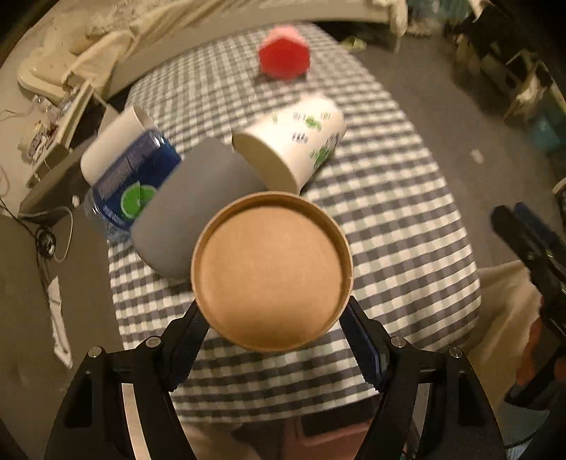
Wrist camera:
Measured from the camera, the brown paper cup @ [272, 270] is 9 centimetres away.
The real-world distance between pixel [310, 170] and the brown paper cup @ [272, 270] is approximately 10 centimetres.
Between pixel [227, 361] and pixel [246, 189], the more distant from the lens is pixel [227, 361].
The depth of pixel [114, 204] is 16 centimetres.
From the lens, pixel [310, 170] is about 15 centimetres away.
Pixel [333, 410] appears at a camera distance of 15 centimetres.
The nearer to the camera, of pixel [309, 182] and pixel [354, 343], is pixel [354, 343].
